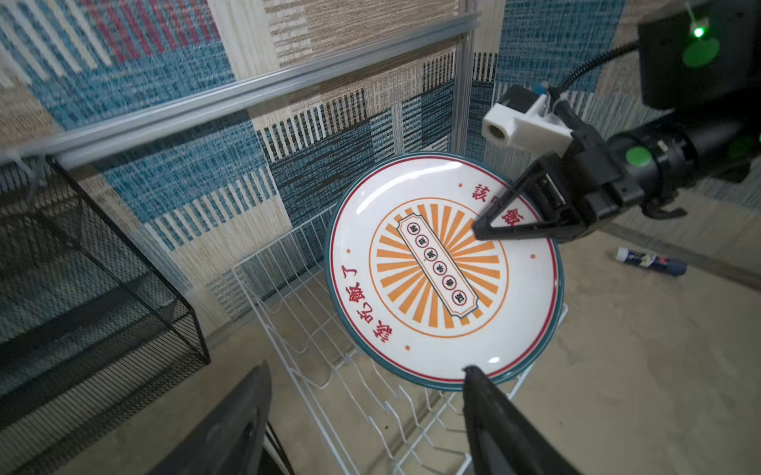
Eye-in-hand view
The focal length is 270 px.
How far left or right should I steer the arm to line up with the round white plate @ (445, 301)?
right by 6.9 centimetres
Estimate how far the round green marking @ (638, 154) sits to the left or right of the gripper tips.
right by 20.9 centimetres
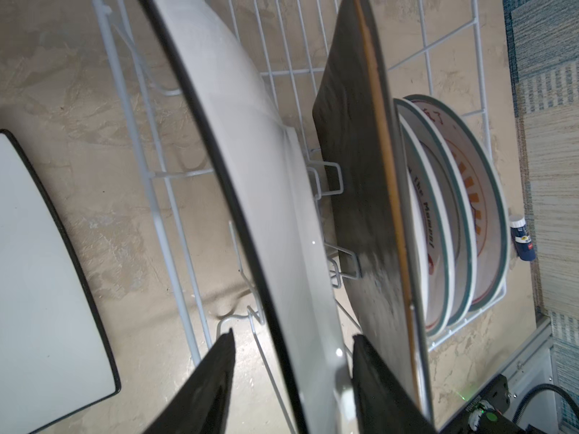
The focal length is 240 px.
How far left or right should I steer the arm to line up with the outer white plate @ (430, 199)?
right by 8.1 centimetres
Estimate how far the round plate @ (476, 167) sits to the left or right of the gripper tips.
right by 12.4 centimetres
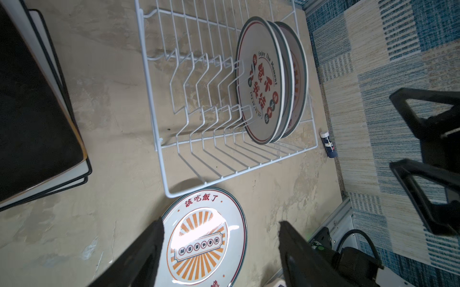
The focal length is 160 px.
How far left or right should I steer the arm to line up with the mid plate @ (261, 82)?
right by 7.8 centimetres
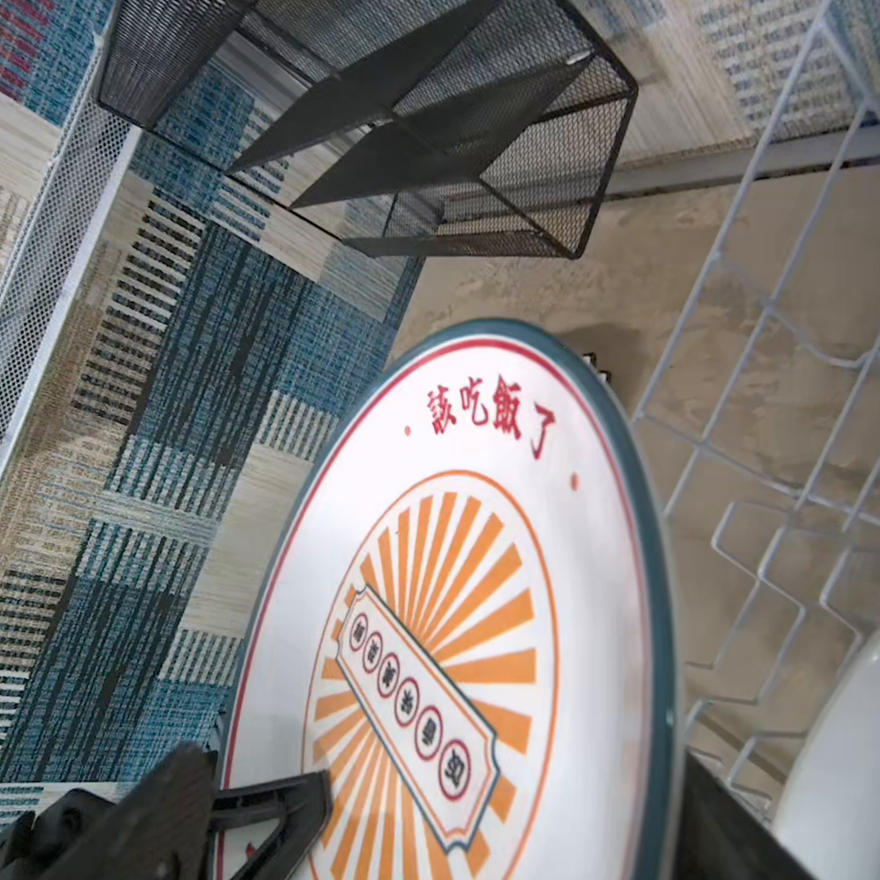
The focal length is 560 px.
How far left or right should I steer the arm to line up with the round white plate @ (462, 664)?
right by 1.0 centimetres
